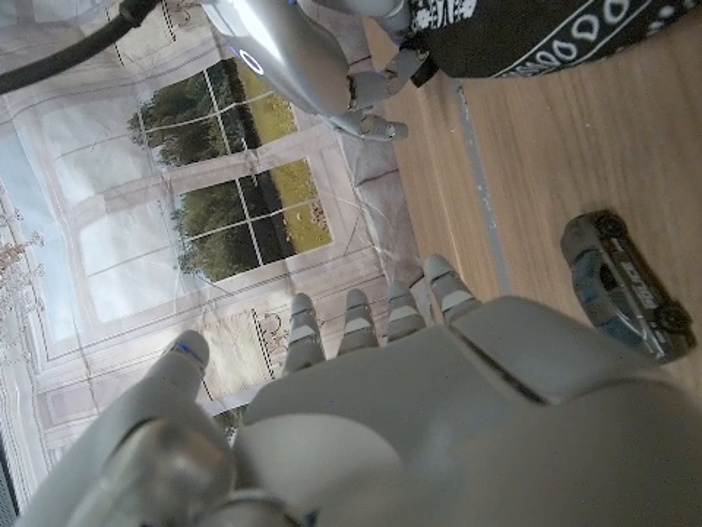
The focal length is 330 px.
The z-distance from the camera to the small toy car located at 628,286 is 173 millimetres.
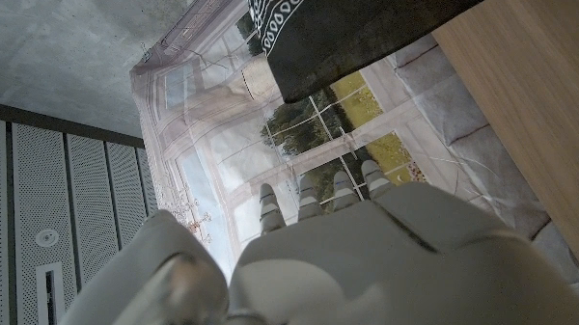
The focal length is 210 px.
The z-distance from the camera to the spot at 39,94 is 955 millimetres.
